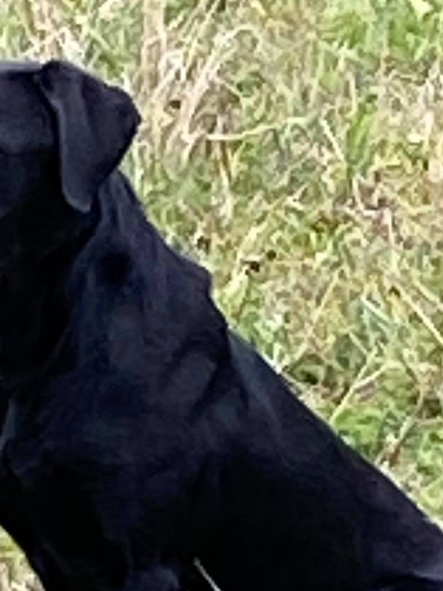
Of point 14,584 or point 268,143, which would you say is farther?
point 268,143

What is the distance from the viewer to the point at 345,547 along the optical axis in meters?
3.81

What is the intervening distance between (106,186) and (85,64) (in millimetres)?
3014

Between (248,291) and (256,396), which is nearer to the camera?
(256,396)

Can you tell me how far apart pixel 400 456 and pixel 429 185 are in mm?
1038

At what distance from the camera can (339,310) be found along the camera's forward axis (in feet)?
19.2

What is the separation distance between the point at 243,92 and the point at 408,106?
427 millimetres

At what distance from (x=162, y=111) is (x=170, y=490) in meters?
2.99

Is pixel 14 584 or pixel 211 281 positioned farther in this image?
pixel 14 584

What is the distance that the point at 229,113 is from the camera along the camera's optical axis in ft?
21.6

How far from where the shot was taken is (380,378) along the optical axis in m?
5.59

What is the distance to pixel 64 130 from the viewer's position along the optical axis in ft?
11.2

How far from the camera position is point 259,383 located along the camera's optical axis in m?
3.77

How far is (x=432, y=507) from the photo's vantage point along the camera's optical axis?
16.5ft

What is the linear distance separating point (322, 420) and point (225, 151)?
2555mm

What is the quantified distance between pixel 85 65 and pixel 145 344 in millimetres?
3050

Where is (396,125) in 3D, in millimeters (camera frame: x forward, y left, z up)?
(6493, -434, 422)

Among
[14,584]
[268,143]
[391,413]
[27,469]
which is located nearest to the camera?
[27,469]

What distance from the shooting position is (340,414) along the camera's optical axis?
17.9 feet

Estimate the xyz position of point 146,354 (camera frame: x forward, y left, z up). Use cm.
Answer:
(355, 10, -8)

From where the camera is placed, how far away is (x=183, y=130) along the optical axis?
6.40 metres

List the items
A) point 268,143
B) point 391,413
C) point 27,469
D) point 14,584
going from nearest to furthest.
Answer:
point 27,469 → point 14,584 → point 391,413 → point 268,143

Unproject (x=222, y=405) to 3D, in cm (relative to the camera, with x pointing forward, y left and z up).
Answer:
(365, 0, -15)
